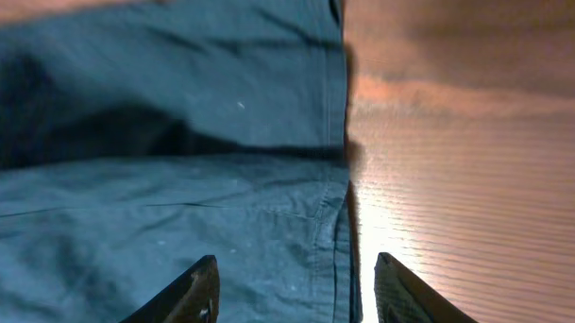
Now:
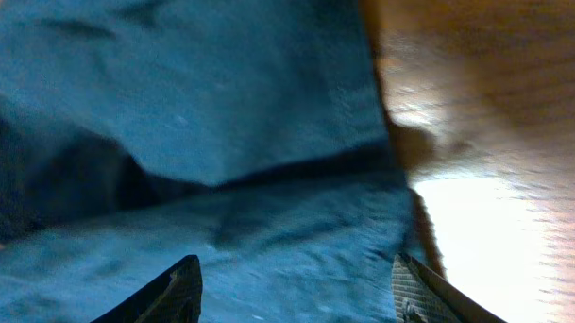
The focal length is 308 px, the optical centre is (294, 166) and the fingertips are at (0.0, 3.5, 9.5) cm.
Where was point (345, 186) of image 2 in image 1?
[318, 162]
